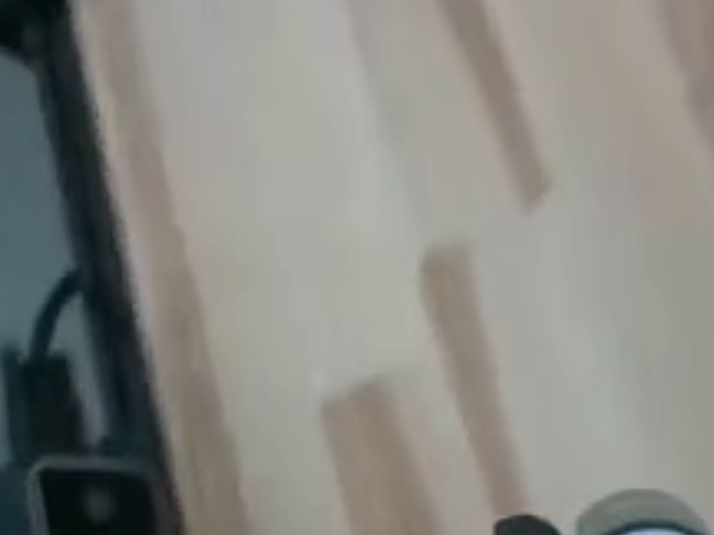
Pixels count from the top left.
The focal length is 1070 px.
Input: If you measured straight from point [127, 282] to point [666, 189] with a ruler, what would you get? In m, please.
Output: 0.182 meters
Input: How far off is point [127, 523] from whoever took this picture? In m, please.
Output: 0.316 meters
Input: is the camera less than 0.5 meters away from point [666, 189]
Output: yes
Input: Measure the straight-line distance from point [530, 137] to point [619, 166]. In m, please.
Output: 0.029 meters
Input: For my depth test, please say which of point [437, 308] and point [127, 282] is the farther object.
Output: point [127, 282]
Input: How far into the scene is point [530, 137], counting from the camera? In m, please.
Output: 0.301 meters
